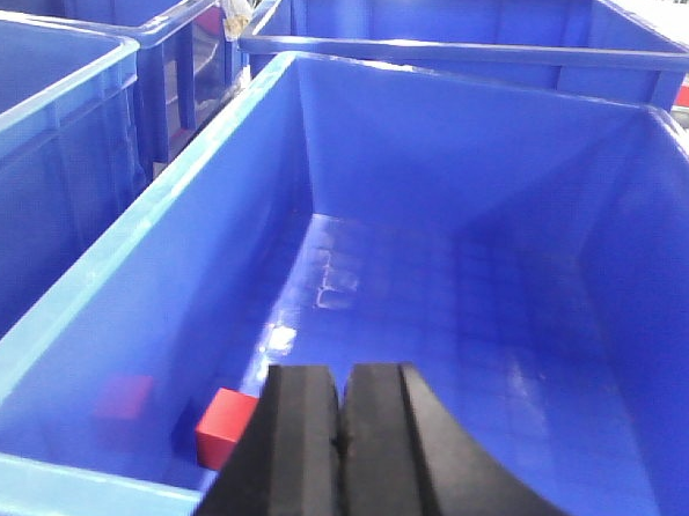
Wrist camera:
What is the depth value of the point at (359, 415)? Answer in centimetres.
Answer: 9.6
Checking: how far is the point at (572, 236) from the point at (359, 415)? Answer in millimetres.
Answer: 543
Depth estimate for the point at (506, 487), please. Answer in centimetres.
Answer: 7.6
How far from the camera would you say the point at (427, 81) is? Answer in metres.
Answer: 0.542
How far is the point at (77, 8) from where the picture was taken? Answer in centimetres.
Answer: 95.8
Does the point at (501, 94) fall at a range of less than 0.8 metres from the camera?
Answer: yes
